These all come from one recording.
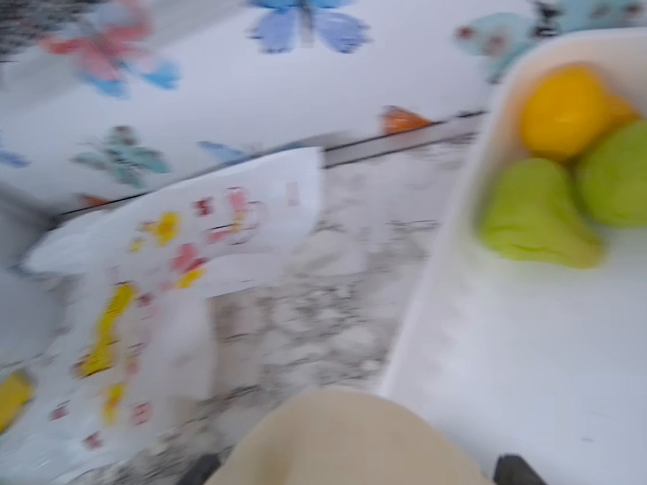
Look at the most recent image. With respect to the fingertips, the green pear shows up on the right side of the frame.
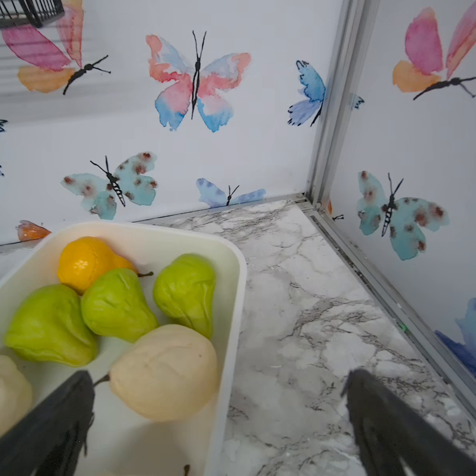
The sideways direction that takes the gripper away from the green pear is right.
